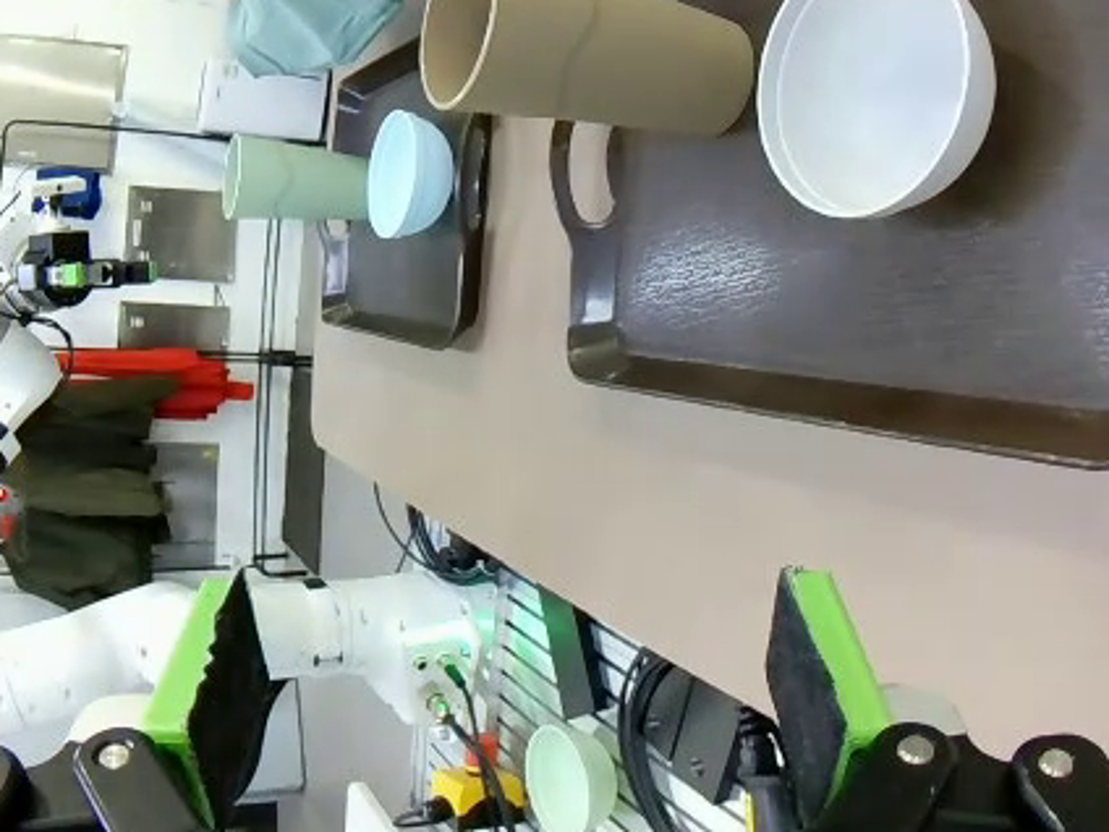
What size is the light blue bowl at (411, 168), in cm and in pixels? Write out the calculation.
True span: about 10.1 cm
Edges: (410, 113), (410, 234)
Span in pixels = 234 - 113 = 121 px
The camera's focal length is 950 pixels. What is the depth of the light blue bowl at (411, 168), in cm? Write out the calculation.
Depth = focal length * true span / span in pixels = 950 * 10.1 / 121 = 79.3 cm
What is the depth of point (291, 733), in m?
4.386
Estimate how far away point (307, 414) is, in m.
4.486
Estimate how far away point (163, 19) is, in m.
4.209
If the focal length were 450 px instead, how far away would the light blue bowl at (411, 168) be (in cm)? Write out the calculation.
Depth = focal length * true span / span in pixels = 450 * 10.1 / 121 = 37.6 cm
